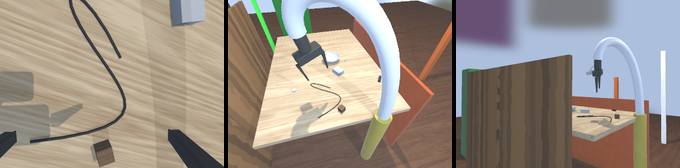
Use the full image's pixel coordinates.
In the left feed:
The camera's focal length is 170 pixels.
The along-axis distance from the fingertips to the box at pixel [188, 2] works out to 21.1 centimetres.
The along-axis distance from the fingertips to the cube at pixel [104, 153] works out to 16.8 centimetres.
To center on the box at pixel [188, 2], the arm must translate right.
